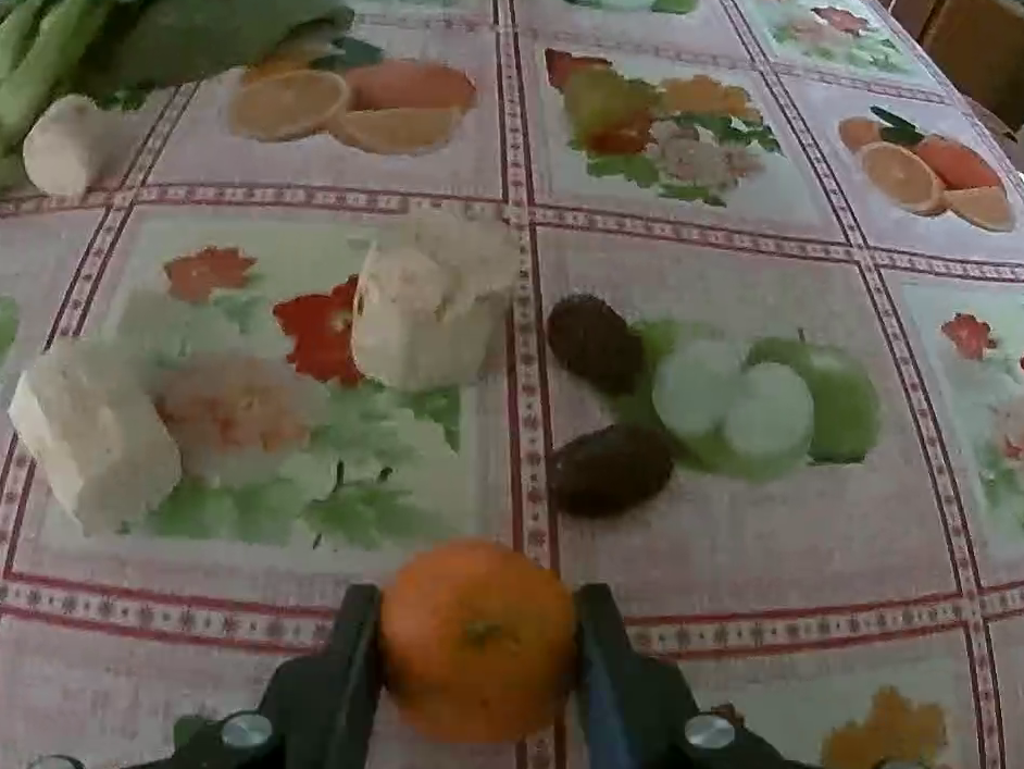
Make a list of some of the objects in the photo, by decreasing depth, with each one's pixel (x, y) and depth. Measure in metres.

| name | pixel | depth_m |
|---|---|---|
| pale peeled vegetable chunk | [695, 387] | 0.165 |
| pale peeled vegetable chunk | [770, 419] | 0.162 |
| dark brown oval fruit | [585, 334] | 0.152 |
| dark brown oval fruit | [613, 470] | 0.136 |

